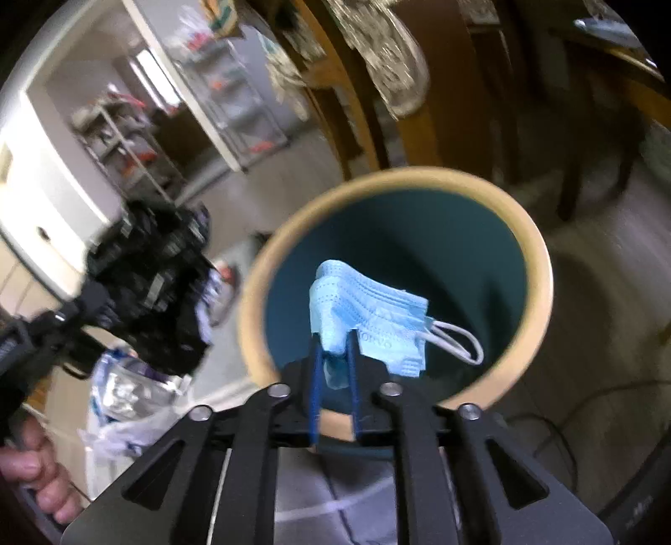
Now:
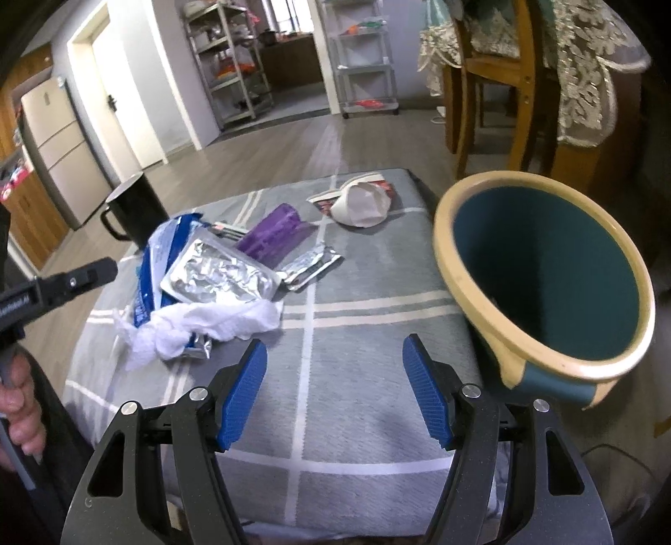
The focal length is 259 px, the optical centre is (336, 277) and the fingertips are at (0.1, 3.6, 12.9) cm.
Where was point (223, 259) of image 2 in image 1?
[132, 384]
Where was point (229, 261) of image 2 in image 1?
[135, 385]
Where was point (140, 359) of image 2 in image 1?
[103, 462]
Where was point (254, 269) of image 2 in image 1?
[151, 386]
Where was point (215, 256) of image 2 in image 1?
[127, 383]
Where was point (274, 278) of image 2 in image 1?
[167, 389]
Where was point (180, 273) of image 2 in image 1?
[111, 399]
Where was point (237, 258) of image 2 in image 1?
[140, 380]
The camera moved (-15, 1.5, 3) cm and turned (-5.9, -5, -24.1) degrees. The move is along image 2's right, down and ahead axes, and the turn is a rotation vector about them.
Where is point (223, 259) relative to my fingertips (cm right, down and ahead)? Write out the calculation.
In image 1: (132, 384)
Lens distortion: too large to triangulate
Depth ≈ 21.2 cm
Right of the camera ≈ -9.9 cm
Down from the camera ≈ -1.6 cm
From the fingertips = (right, down, depth) - fingertips = (-9.9, -1.6, 21.2) - (0.1, 3.6, 12.9) = (-10.0, -5.2, 8.3) cm
Between the fingers? no
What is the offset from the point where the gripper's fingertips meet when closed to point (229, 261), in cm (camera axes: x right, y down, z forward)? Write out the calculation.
In image 1: (135, 385)
Lens distortion: too large to triangulate
Depth ≈ 21.4 cm
Right of the camera ≈ -9.5 cm
Down from the camera ≈ -1.4 cm
From the fingertips = (right, down, depth) - fingertips = (-9.5, -1.4, 21.4) - (0.1, 3.6, 12.9) = (-9.6, -5.0, 8.5) cm
Between the fingers? no
